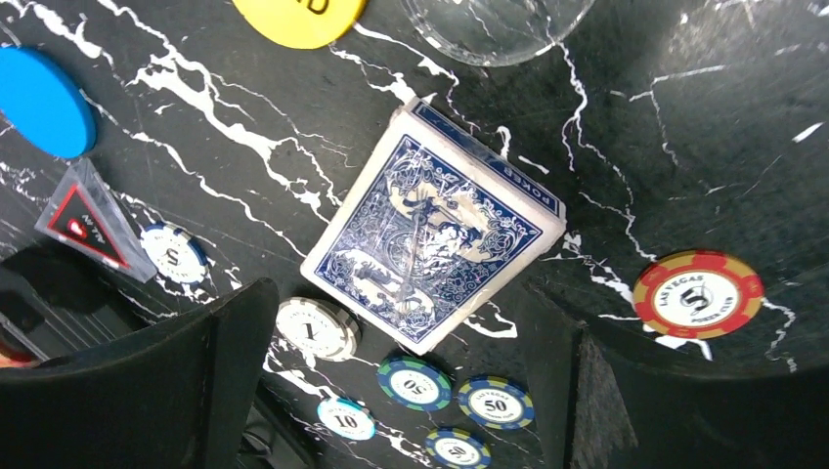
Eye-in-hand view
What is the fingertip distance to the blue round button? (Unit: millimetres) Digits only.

182

